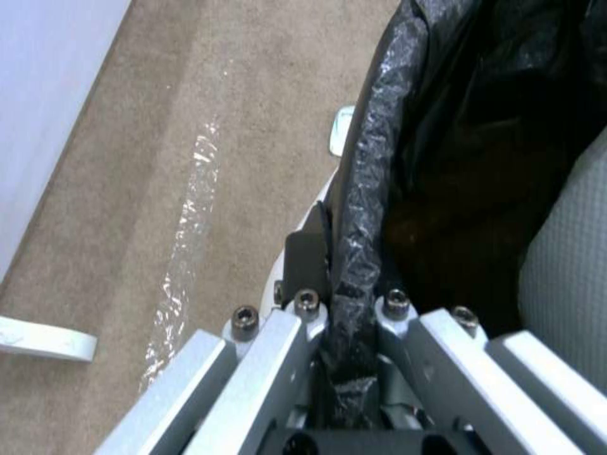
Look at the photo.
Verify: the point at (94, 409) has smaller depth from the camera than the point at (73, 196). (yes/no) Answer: Yes.
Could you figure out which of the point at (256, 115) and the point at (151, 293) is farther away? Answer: The point at (256, 115).
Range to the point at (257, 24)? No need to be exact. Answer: 72 centimetres.
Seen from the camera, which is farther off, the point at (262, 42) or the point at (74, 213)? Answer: The point at (262, 42).
